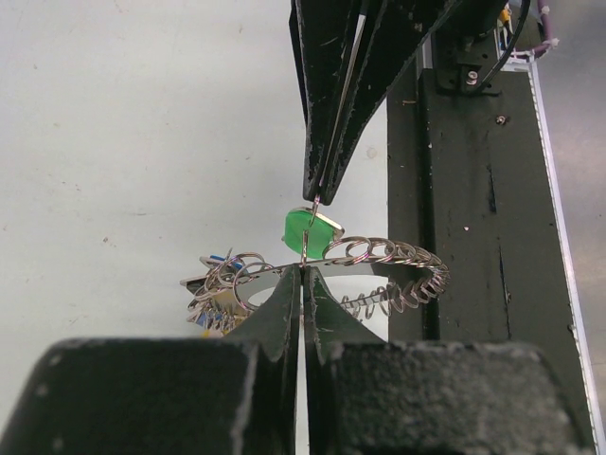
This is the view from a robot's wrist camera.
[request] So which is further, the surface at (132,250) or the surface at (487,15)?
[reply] the surface at (487,15)
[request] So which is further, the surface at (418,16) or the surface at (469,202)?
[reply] the surface at (469,202)
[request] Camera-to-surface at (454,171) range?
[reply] 14.3 inches
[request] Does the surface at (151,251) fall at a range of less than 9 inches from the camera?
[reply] no
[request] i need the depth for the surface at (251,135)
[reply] 14.5 inches
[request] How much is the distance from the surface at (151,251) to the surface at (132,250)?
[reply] 0.7 inches
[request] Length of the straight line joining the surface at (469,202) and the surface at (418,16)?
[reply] 11.0 inches
